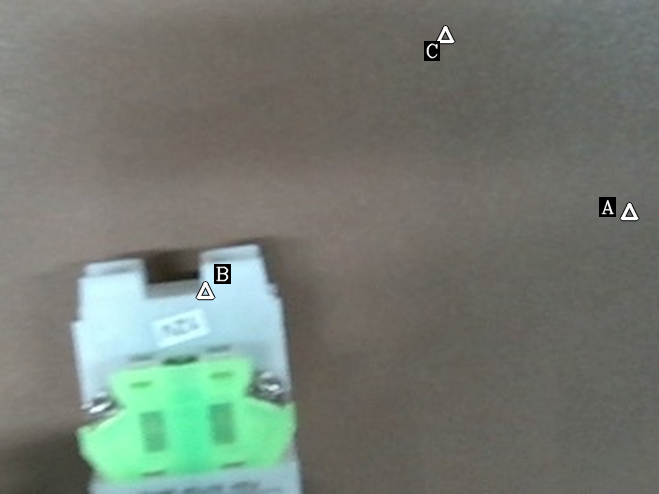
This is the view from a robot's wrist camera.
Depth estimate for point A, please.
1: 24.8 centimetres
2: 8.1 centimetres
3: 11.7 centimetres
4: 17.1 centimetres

4

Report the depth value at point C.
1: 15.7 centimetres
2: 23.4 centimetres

1

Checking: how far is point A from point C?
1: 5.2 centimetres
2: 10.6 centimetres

1

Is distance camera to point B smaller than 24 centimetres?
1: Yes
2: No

1

